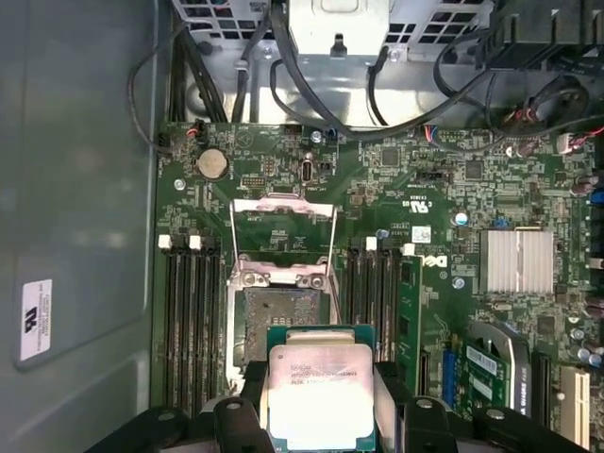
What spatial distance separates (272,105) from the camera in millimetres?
276

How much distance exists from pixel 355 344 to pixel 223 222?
14.0 cm

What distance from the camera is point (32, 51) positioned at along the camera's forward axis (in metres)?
0.142

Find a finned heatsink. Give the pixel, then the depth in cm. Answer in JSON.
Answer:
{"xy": [516, 261], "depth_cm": 24.5}

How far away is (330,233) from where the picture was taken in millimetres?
258

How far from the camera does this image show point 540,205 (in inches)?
10.08

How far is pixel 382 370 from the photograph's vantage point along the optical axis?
14.4 cm

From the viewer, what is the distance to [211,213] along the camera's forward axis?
0.260m

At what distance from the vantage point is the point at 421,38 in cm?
25.9

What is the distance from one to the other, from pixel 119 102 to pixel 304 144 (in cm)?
11.7

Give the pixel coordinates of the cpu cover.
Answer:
[280,202]

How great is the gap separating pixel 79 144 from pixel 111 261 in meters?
0.067

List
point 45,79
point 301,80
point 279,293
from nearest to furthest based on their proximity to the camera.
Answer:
1. point 45,79
2. point 301,80
3. point 279,293

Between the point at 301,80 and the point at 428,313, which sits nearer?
the point at 301,80

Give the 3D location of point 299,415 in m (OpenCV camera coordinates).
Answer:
(0.000, 0.076, 0.154)

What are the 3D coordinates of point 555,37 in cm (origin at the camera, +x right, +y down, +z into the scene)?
(12.8, -9.7, 18.5)

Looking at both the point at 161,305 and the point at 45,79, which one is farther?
the point at 161,305

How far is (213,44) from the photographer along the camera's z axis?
275mm

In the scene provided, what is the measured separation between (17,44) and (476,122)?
10.55 inches
